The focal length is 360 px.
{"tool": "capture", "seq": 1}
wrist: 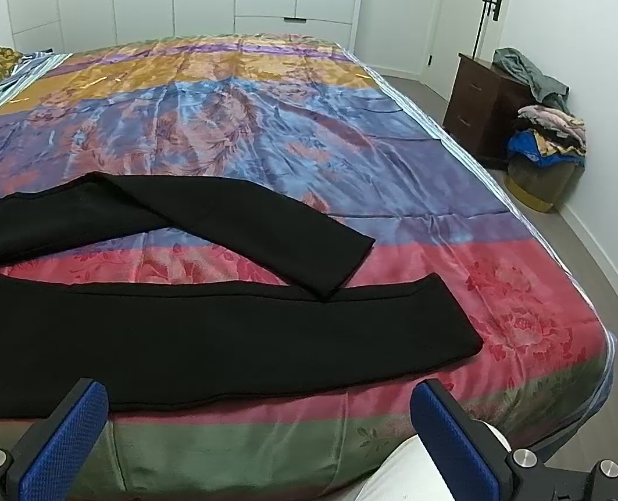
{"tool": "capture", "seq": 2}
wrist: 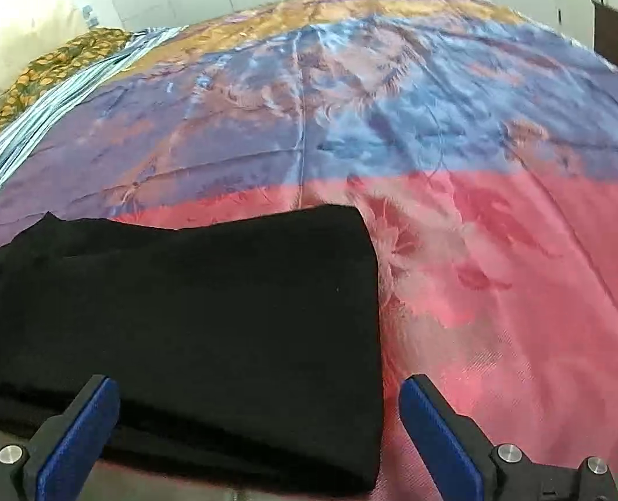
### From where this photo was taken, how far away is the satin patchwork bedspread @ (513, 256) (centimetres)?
19.4 cm

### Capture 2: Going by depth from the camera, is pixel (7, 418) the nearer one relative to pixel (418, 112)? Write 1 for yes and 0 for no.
1

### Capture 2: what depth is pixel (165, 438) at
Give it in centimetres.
12.7 cm

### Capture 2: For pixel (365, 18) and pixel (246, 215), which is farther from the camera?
pixel (365, 18)

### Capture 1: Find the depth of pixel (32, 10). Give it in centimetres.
140.8 cm

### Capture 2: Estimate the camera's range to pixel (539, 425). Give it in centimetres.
11.6 cm

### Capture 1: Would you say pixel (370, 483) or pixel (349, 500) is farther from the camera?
pixel (349, 500)

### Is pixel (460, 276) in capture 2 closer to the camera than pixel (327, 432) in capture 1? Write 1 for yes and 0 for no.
1

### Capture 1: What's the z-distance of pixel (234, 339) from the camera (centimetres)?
33.3 cm

